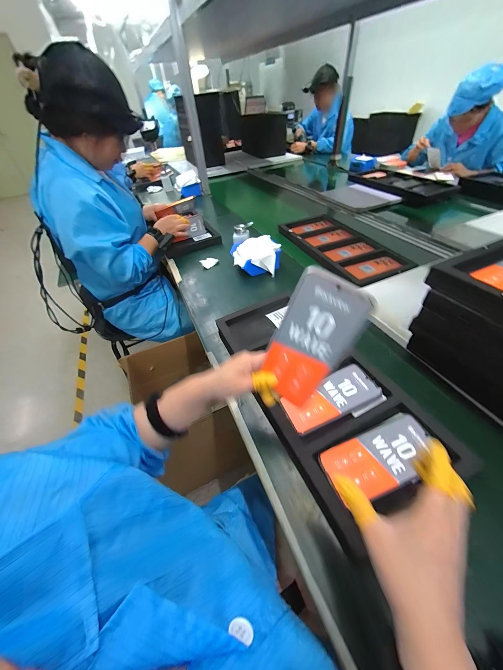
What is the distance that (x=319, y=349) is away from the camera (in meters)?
0.273

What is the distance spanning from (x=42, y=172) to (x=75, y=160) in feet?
0.303

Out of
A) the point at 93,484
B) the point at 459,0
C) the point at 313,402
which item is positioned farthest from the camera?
the point at 459,0

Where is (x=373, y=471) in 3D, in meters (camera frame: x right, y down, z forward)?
(0.175, 0.196, 0.345)

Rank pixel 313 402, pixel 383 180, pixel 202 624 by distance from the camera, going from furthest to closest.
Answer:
pixel 383 180
pixel 313 402
pixel 202 624

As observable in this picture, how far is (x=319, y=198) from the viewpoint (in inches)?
48.25

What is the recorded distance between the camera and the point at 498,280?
34.2 centimetres

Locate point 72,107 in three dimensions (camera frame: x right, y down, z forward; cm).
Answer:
(-43.6, -55.5, 58.4)

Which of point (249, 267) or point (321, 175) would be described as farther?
point (321, 175)

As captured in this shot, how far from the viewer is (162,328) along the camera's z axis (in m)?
1.005

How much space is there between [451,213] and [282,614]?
139.6 centimetres

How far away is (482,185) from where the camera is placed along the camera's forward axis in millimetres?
1065

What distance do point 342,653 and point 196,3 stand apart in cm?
160.1

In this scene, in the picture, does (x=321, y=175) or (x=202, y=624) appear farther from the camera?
(x=321, y=175)

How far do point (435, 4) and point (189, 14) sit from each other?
1.764 metres

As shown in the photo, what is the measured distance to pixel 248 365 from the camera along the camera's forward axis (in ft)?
1.088

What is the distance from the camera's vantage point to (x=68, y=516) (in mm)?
160

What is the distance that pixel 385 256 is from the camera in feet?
2.471

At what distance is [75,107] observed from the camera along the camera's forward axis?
1.918 ft

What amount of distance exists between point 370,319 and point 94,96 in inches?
33.66

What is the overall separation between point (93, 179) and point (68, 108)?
14.5cm

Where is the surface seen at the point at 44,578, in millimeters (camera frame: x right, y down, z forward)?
(-123, 145, 142)

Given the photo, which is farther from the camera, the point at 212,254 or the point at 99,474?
the point at 212,254
